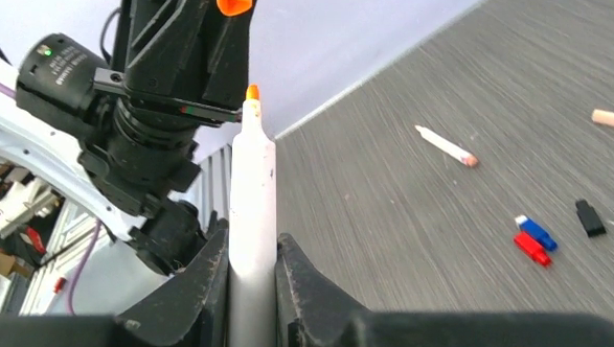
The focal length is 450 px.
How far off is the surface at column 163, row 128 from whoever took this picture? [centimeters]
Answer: Around 26.9 centimeters.
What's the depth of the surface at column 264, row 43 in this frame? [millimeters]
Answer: Around 763 millimeters.
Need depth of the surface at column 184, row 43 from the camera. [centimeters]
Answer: Around 18.9 centimeters.
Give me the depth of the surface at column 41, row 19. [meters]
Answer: Around 0.667 meters.
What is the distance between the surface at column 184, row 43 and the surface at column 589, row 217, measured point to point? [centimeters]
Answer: Around 36.6 centimeters.
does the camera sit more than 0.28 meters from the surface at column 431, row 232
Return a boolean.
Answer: True
